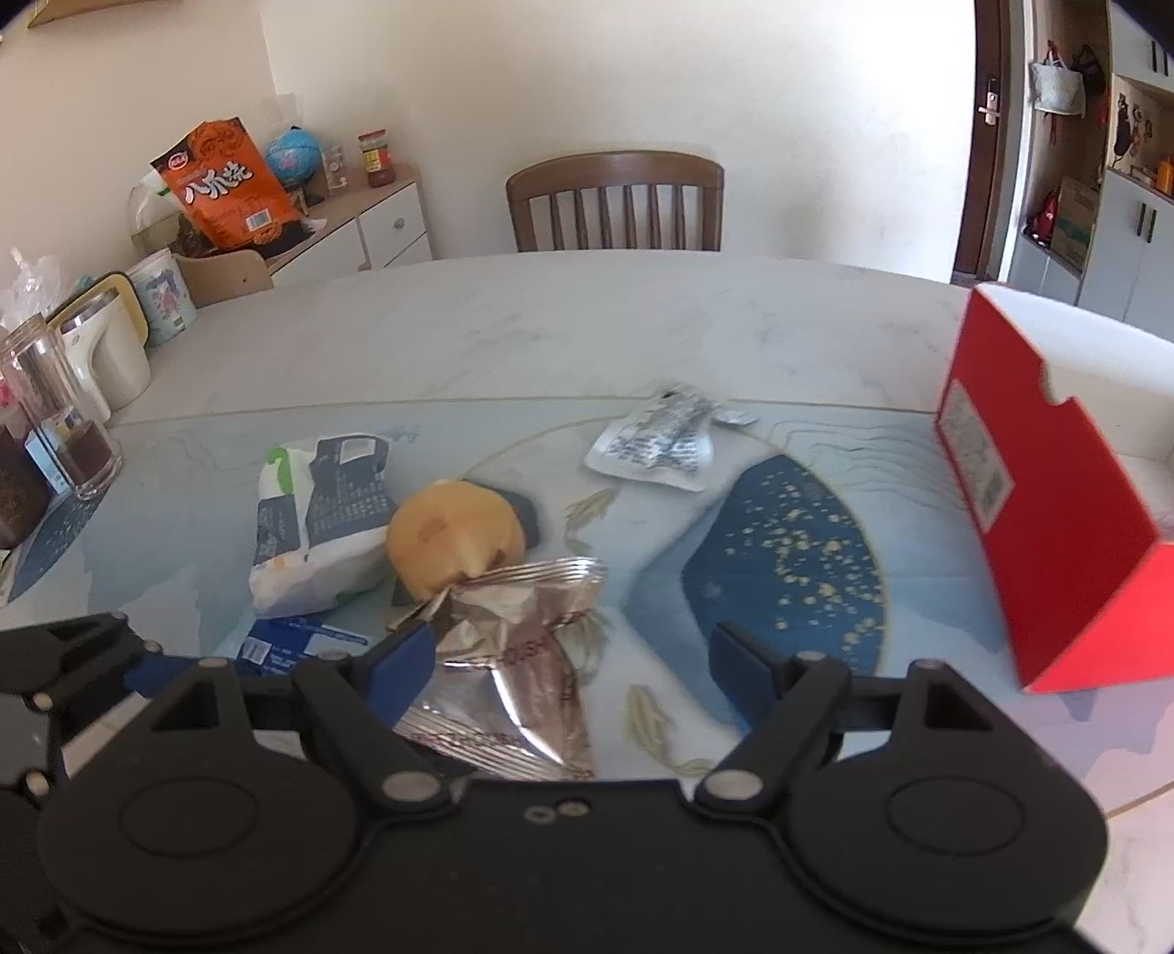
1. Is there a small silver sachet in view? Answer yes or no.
Yes
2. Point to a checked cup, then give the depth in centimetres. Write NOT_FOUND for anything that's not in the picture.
NOT_FOUND
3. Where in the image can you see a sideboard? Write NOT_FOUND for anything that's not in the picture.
(367,221)
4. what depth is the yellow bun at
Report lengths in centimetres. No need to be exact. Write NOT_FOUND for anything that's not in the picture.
21 cm
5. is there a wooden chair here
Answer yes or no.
Yes
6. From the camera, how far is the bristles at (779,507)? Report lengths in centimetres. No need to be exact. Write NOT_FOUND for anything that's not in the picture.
NOT_FOUND
